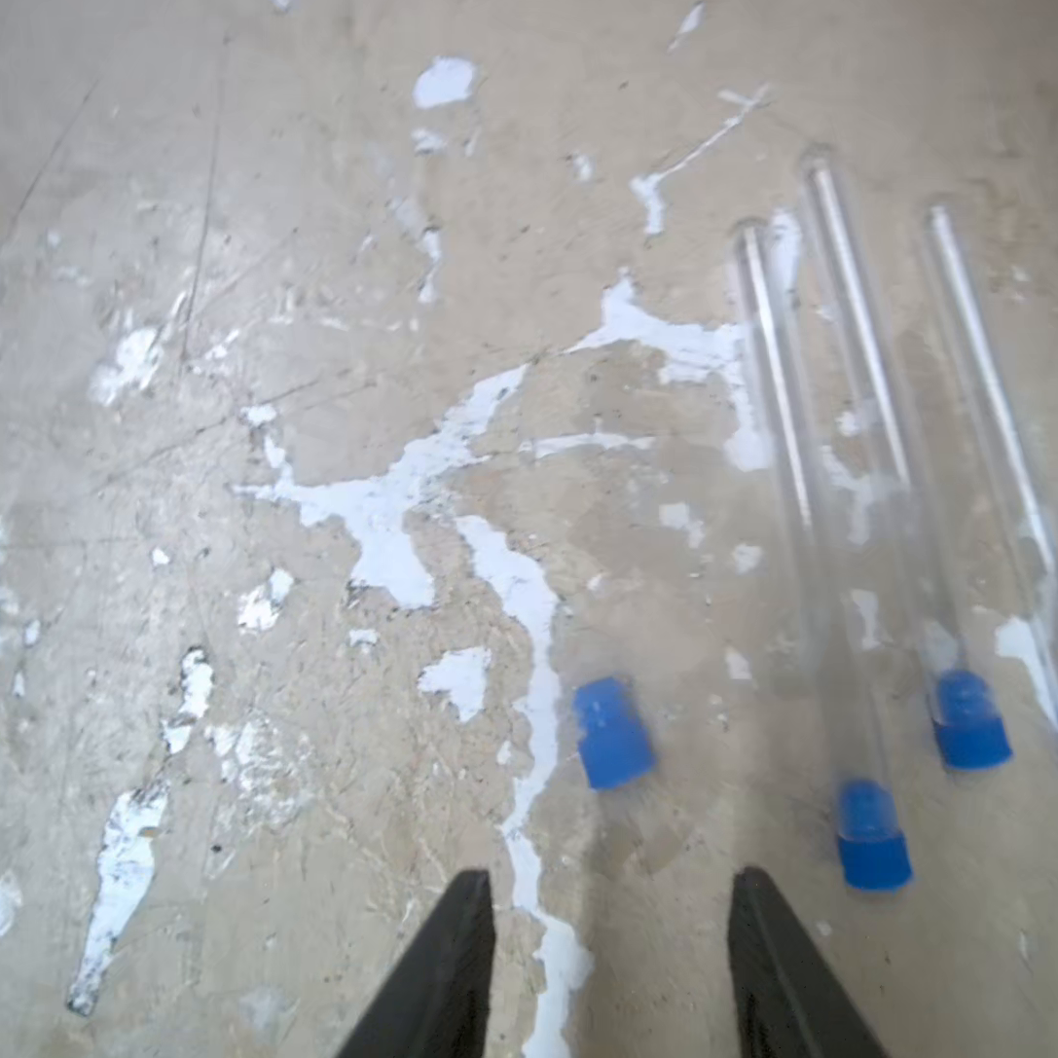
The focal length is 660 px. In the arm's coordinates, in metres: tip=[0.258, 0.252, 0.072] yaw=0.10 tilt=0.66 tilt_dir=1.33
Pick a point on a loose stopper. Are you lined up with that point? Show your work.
Loose stopper: at (613, 732)
Where the gripper would land if lowered straight down: (546, 807)
Error right in the image ≈ 0.015 m
Error up in the image ≈ 0.017 m
Image right, in the arm's axes = (cos(yaw), sin(yaw)) = (cos(0.10), sin(0.10)) = (0.995, 0.100)
Image up, in the arm's axes = (-sin(yaw), cos(yaw)) = (-0.100, 0.995)
Move = error right × image right + error up × image up = 0.015 × (0.995, 0.100) + 0.017 × (-0.100, 0.995) = (0.013, 0.018) m
New position = tip + move = (0.258, 0.252) + (0.013, 0.018) = (0.271, 0.270) m
Length of the move = √(0.013² + 0.018²) = 0.022 m
Lined up (within 0.02 m)? 0.022 ≥ 0.02, so no
